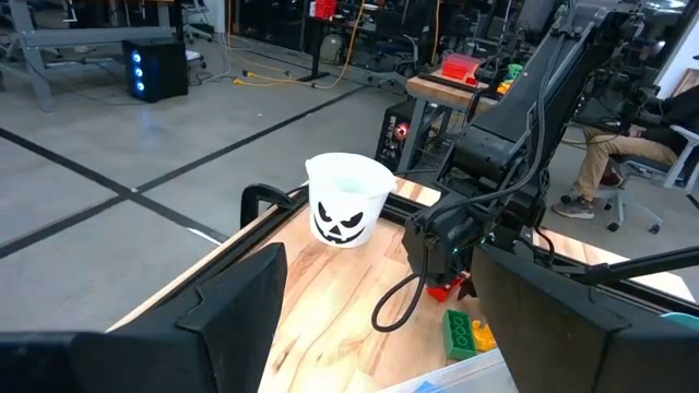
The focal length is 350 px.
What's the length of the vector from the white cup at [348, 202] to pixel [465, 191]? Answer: approximately 0.21 meters
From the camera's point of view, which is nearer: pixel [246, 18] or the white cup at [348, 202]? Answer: the white cup at [348, 202]
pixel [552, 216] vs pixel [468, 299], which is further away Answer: pixel [552, 216]
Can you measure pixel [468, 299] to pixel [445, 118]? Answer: approximately 2.61 meters
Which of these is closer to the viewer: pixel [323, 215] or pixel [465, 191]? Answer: pixel [465, 191]
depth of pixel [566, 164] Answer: approximately 3.42 meters
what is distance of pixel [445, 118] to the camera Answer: approximately 2.95 meters
